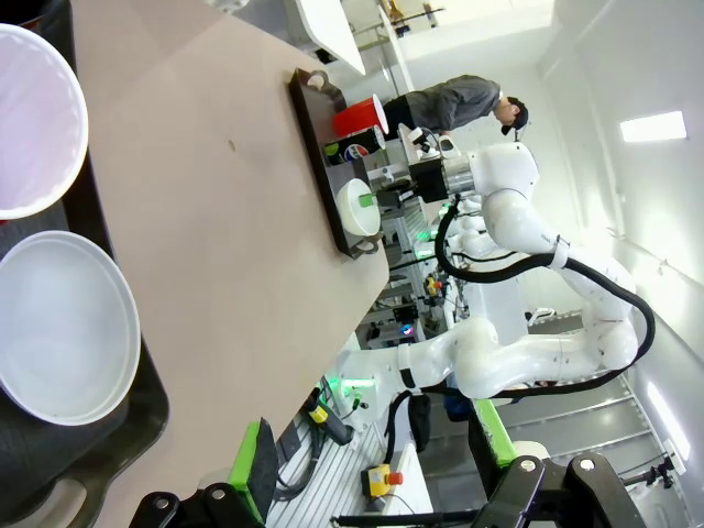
- the spot at 486,17 distance from viewpoint: 321 centimeters
- the spot at 375,89 distance from viewpoint: 352 centimeters
- the spot at 358,435 distance from viewpoint: 104 centimeters
- the spot at 635,398 distance from viewpoint: 320 centimeters
- the spot at 153,223 distance from viewpoint: 37 centimeters
- the spot at 164,251 distance from viewpoint: 37 centimeters
- the spot at 358,435 to the spot at 375,89 straight line: 332 centimeters
